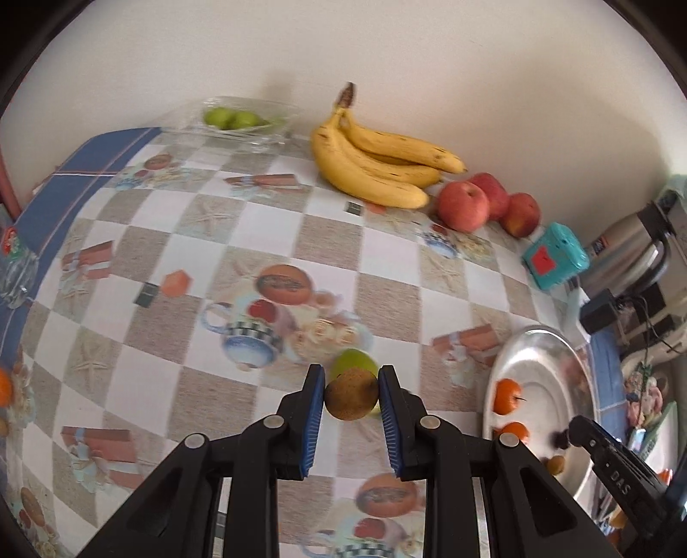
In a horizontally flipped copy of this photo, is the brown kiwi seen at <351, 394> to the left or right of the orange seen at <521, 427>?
Right
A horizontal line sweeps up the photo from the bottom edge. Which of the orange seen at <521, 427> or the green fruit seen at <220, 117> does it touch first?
The orange
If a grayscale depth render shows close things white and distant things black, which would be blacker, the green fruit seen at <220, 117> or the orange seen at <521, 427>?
The green fruit
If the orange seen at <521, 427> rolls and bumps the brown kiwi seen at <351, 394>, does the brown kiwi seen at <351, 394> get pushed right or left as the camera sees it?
Left
